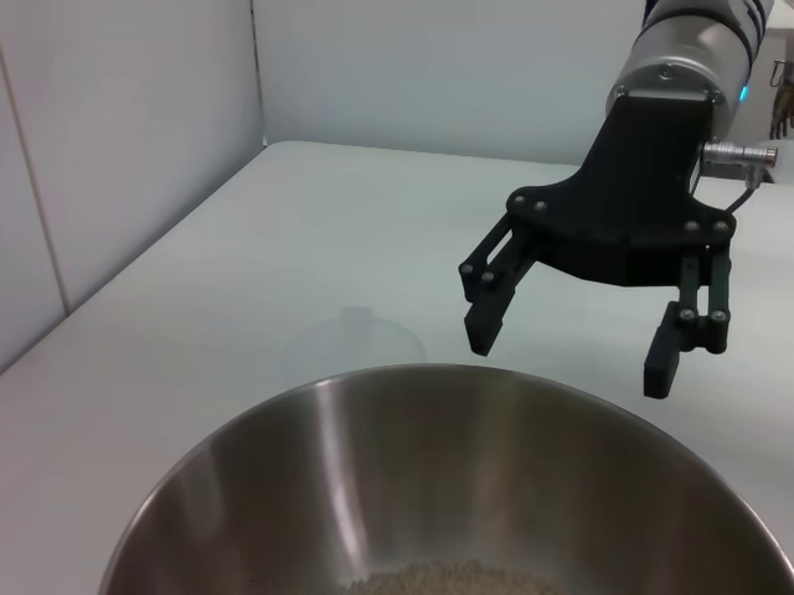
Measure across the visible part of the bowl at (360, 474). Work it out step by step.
True size ~ 20.0 cm
Edge pixels: (163, 480), (721, 480)
Size in pixels = 721 - 163 = 558 px
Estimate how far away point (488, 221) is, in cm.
66.5
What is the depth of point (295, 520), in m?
0.320
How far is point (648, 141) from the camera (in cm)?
33.5
